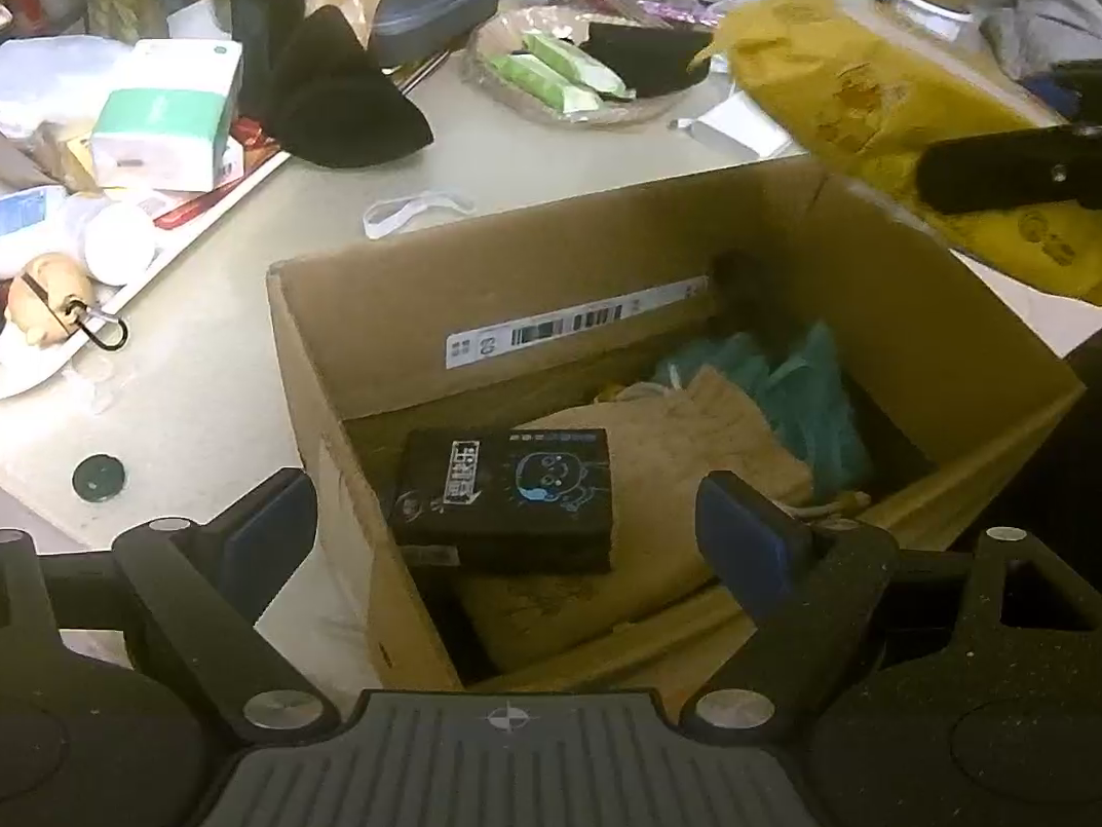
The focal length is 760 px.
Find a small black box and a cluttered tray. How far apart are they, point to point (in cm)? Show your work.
Small black box: pixel (504, 487), depth ≈ 25.2 cm
Cluttered tray: pixel (1, 379), depth ≈ 39.6 cm
Difference in the image plane ≈ 31.2 cm
Depth difference = 39.6 - 25.2 = 14.4 cm
Distance = √(difference in the image plane² + depth difference²) = √(31.2² + 14.4²) = 34.4 cm
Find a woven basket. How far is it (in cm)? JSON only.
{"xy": [504, 91], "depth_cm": 71.6}
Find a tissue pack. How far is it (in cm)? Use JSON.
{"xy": [165, 117], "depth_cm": 48.0}
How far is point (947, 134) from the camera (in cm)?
16.9
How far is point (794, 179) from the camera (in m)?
0.335
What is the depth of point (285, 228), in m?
0.540
